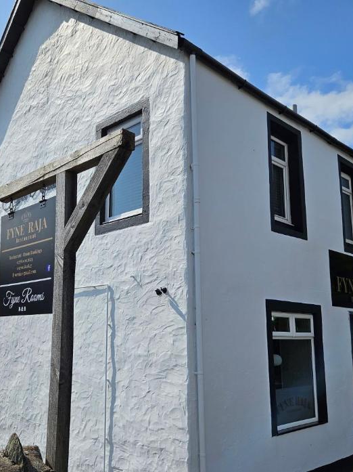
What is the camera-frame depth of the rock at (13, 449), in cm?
457.0
